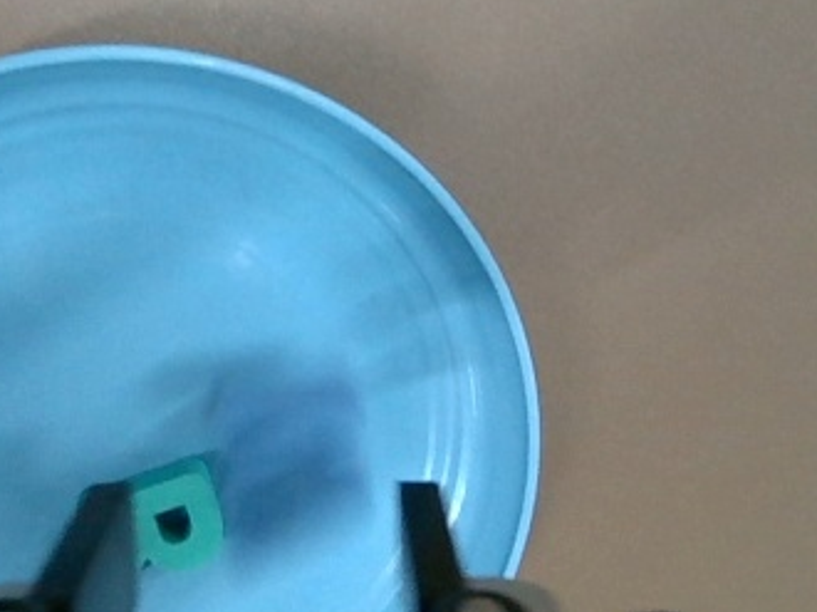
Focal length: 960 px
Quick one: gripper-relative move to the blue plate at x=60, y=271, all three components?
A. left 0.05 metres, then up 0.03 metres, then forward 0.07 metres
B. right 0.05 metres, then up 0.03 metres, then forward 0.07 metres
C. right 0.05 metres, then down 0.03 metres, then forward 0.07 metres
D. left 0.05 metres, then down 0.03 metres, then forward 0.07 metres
A.
